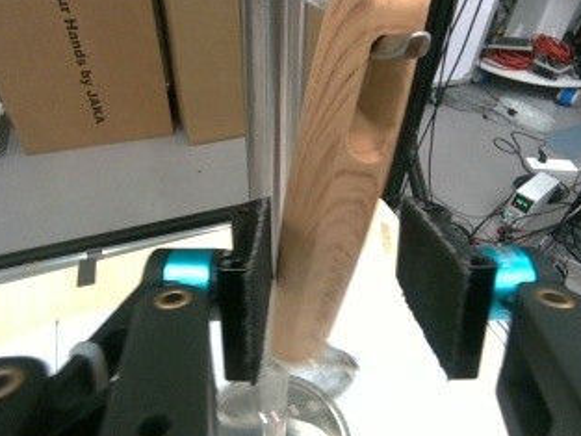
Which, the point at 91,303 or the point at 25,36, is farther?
the point at 25,36

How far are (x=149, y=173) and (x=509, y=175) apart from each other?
1.600 m

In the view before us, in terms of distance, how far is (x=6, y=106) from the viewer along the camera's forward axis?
1.532 meters

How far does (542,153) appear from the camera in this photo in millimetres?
1937

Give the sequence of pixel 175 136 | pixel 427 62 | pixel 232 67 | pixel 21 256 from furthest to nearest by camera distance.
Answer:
pixel 175 136 → pixel 232 67 → pixel 21 256 → pixel 427 62

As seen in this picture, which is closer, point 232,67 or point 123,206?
point 123,206

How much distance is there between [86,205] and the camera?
4.977ft

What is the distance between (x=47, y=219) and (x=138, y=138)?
554mm

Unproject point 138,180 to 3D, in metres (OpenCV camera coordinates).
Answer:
(-0.614, -0.150, 1.631)

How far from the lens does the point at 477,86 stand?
2.486 meters

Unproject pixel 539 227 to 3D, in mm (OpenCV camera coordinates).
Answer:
(940, 35, 1504)

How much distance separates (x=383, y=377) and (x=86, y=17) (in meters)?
1.568

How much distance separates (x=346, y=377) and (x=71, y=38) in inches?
61.62

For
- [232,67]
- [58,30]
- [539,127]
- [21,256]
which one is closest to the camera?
[21,256]

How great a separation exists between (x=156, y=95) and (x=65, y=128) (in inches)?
15.55

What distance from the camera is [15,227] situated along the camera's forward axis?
1.418m

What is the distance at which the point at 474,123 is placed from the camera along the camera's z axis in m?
2.153

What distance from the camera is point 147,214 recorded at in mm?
1498

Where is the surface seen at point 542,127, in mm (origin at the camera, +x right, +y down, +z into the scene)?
(1371, -494, 2160)

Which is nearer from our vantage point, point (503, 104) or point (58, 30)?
point (58, 30)

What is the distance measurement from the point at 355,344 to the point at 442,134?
1.851 m

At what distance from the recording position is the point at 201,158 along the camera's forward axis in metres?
1.759

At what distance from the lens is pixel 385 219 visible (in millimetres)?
623
